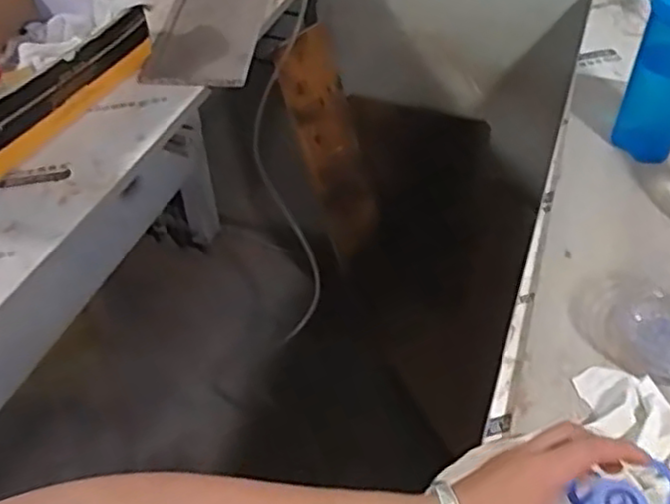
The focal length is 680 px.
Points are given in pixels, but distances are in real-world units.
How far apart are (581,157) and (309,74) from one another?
0.777 m

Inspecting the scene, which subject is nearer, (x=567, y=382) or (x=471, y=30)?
(x=567, y=382)

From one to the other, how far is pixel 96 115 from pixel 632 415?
749mm

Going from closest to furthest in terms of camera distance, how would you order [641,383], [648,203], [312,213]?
[641,383]
[648,203]
[312,213]

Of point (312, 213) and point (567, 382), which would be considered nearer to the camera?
point (567, 382)

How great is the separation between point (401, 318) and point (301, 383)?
306 mm

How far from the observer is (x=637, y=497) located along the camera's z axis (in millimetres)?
401

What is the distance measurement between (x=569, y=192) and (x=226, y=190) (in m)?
1.221

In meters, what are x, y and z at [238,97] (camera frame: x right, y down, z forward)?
(-0.222, -0.358, 1.557)

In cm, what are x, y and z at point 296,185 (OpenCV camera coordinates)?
(-8.9, -15.7, 157.3)

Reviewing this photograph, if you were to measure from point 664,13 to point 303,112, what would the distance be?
0.822 meters

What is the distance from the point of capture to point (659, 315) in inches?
25.28

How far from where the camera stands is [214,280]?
185.4 centimetres

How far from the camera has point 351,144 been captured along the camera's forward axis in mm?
1438

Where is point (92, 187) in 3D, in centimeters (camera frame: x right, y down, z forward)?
(-29.3, -8.0, 82.7)

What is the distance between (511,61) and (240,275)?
0.927 metres

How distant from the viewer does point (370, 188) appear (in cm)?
155.6

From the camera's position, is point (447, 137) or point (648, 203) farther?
point (447, 137)

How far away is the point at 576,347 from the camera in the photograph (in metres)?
0.633

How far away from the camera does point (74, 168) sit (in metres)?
0.855

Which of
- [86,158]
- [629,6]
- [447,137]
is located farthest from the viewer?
[447,137]

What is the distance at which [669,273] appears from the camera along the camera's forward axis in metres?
0.665

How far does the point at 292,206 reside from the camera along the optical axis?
1.609 meters
